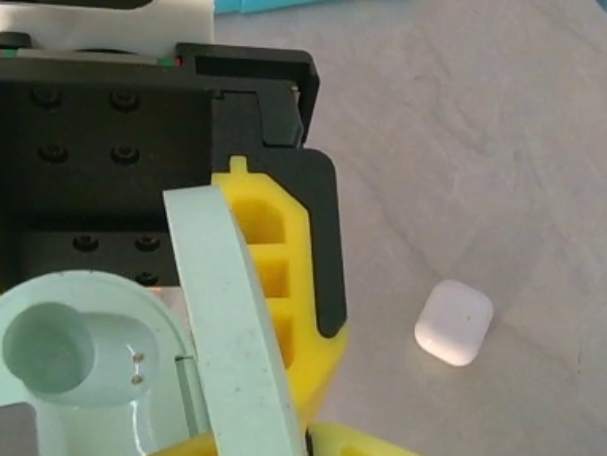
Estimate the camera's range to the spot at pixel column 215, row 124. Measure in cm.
13.4
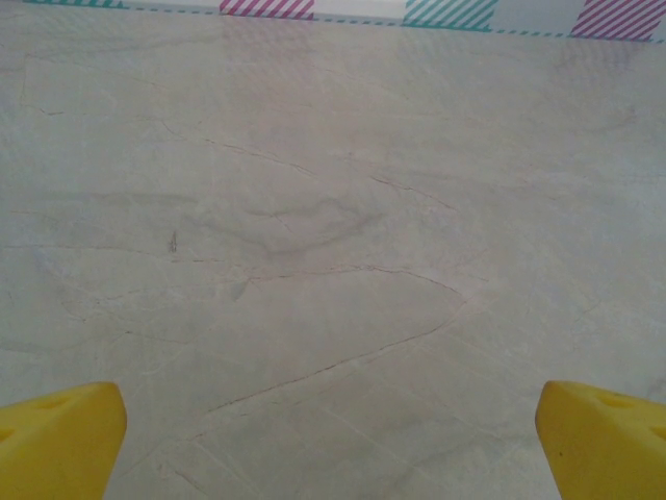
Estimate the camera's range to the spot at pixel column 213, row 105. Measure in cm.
26.9
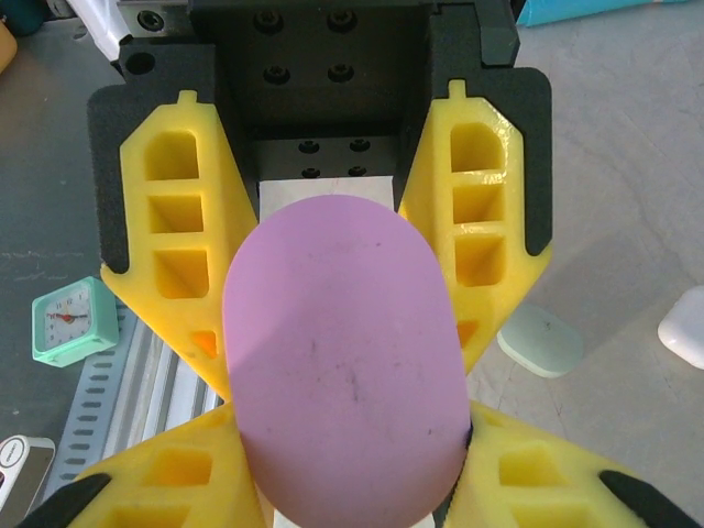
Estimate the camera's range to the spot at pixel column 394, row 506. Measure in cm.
7.0
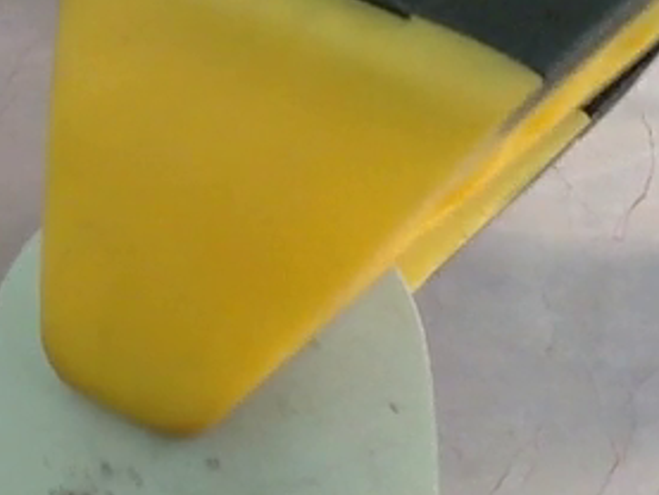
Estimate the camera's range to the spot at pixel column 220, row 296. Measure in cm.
7.1
